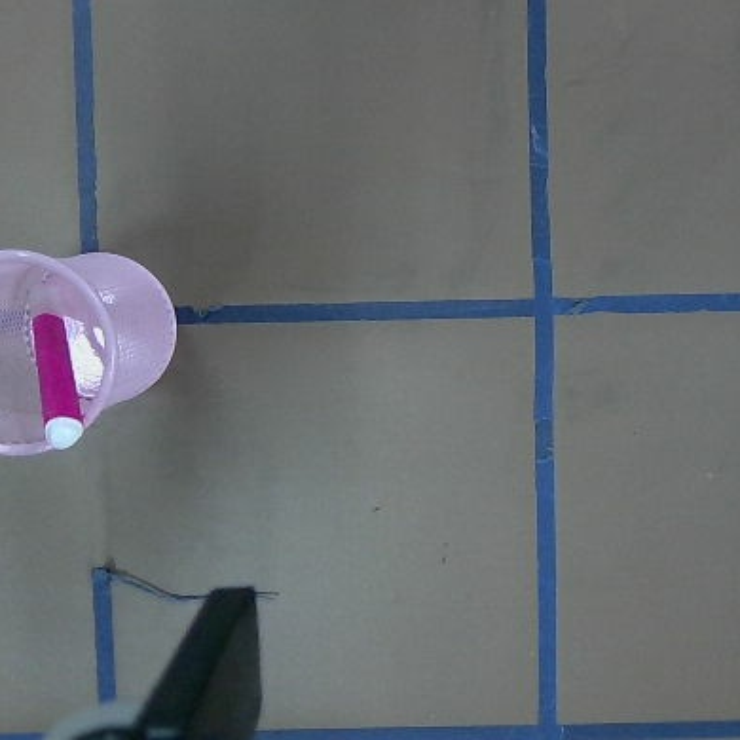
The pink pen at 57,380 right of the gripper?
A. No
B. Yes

A.

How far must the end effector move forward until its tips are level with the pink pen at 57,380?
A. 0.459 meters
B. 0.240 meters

B.

